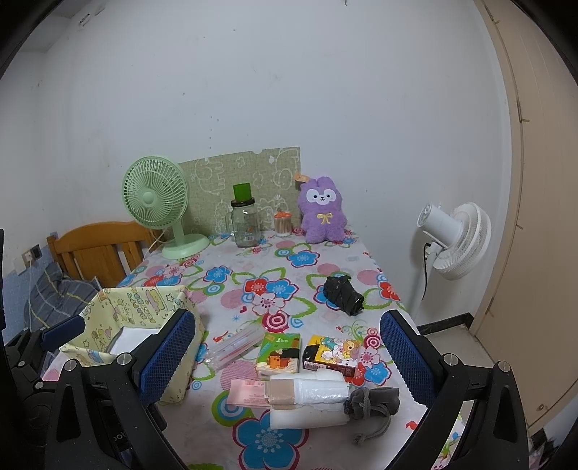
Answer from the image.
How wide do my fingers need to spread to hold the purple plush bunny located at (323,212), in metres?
0.12
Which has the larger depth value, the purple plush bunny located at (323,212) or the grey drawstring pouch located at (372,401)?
purple plush bunny
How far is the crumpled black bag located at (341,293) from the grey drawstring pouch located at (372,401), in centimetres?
22
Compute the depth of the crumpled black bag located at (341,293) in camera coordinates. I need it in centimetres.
38
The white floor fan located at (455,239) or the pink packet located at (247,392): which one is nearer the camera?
pink packet
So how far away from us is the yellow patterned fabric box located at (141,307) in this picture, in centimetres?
32
